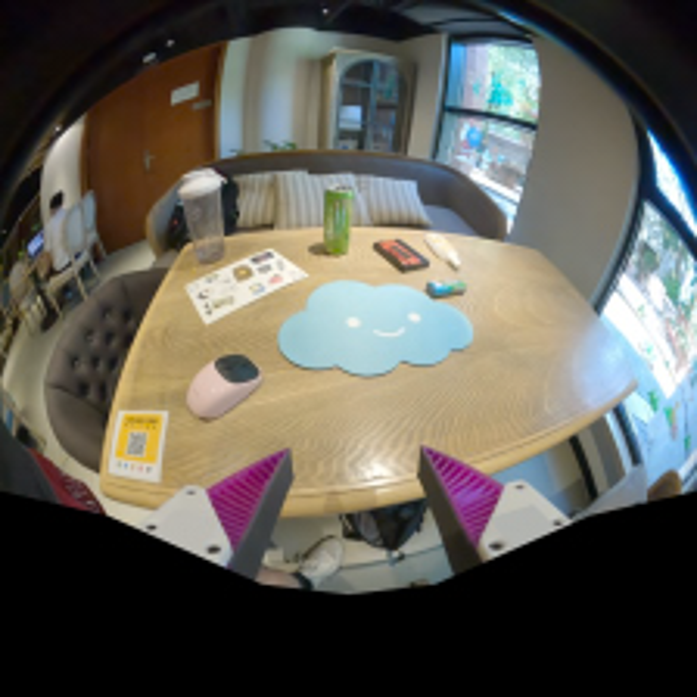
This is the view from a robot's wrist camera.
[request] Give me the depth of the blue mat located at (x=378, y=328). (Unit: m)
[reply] Approximately 0.423 m.
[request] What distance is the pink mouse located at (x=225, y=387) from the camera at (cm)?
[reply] Approximately 30.0 cm.
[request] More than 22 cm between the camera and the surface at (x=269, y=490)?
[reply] No.
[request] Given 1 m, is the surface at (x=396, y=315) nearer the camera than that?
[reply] Yes.
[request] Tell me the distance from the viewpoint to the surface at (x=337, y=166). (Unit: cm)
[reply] Approximately 132.4 cm.
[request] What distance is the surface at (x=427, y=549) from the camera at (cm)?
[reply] Approximately 72.8 cm.
